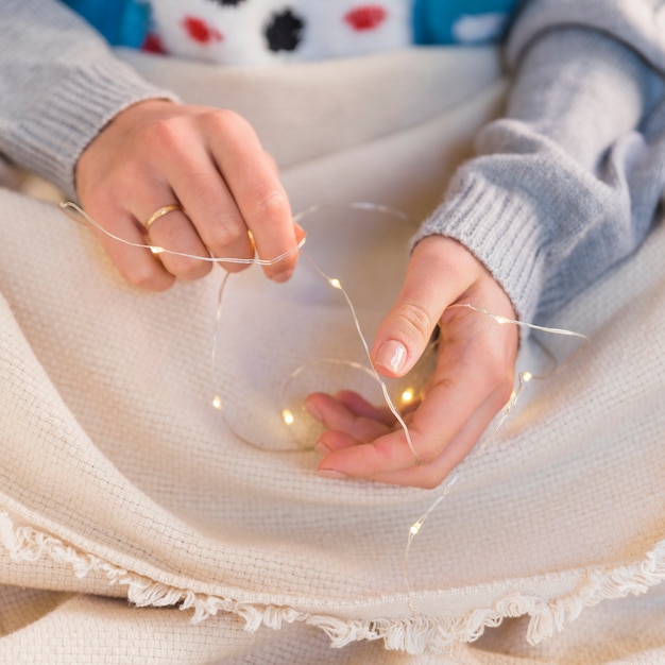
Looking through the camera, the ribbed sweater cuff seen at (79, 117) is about 0.494 m away.
